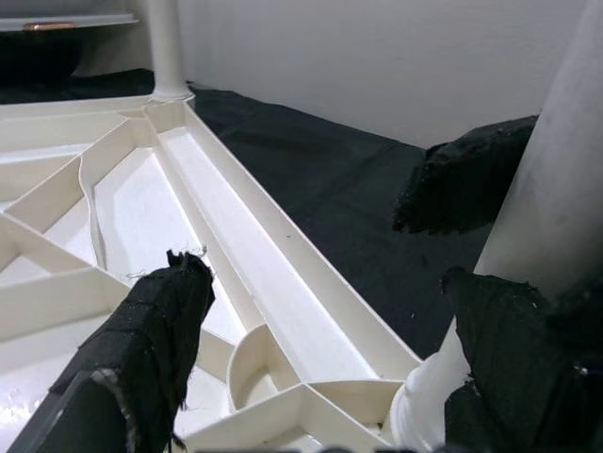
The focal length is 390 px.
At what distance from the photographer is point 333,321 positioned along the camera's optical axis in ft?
0.759

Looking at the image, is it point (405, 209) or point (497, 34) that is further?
point (497, 34)

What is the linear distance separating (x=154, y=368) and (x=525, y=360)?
66mm

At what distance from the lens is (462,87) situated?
0.499 m

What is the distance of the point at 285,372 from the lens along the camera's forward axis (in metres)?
0.180

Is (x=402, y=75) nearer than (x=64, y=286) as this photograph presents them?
No

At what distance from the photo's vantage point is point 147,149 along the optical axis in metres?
0.432

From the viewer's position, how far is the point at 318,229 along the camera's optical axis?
13.31 inches

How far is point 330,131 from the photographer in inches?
22.98

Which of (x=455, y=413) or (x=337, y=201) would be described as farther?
(x=337, y=201)

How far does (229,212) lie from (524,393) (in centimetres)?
28.2

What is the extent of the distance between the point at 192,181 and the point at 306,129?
10.29 inches

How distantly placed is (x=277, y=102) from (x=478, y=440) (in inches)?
25.26

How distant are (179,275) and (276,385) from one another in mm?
119

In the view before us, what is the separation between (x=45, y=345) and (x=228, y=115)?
48.8cm

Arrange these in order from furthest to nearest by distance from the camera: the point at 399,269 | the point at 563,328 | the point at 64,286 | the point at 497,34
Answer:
the point at 497,34, the point at 399,269, the point at 64,286, the point at 563,328

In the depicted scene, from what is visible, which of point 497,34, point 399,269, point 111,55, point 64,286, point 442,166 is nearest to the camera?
point 442,166

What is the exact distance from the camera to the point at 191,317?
3.41 inches

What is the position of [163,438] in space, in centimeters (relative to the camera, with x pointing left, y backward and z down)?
(2.5, -6.9, 3.9)

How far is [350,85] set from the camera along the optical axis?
0.579 m

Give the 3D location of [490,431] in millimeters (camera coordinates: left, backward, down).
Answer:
(-38, -76, 41)

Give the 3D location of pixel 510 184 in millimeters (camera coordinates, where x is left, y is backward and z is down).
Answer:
(-52, -95, -10)

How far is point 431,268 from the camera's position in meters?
0.292
